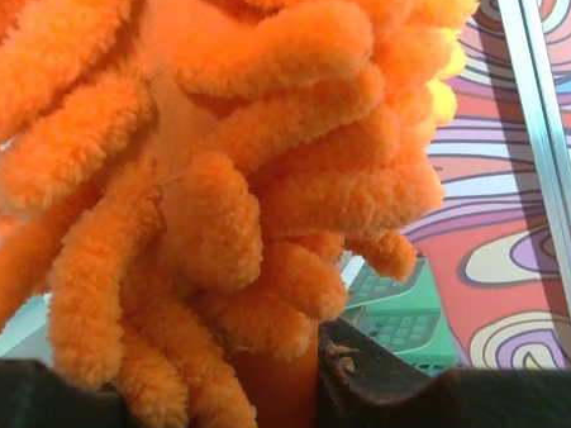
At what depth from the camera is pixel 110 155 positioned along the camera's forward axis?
65 mm

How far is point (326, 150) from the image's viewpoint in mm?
68

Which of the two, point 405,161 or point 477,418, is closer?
point 477,418

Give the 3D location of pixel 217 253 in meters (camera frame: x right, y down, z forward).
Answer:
(-0.009, 0.005, 0.066)

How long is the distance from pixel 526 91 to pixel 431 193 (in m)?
0.480

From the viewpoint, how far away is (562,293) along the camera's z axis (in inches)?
24.45

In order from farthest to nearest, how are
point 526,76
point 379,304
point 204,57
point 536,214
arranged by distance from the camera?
point 379,304
point 536,214
point 526,76
point 204,57

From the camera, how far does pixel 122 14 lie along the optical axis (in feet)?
0.199

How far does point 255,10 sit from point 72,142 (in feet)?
0.091

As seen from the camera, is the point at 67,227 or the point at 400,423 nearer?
the point at 400,423

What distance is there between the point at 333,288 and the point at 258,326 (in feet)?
0.039

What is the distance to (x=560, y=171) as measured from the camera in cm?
50.7

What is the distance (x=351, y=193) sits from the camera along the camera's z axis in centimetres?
6.7

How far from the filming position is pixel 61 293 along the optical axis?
0.061 meters

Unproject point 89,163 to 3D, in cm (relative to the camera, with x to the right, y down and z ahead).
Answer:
(-2.5, -0.6, 6.3)

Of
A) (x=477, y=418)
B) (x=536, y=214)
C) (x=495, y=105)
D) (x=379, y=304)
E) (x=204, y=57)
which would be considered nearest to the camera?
(x=477, y=418)

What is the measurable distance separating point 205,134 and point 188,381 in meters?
0.033

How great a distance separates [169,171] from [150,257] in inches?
0.50

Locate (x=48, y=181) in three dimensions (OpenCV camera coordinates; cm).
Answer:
(-2.9, -0.4, 6.0)

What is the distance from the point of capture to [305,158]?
6.9cm

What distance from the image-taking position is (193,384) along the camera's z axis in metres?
0.067

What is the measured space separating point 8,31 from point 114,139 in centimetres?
1.9

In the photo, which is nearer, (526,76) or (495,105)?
(526,76)
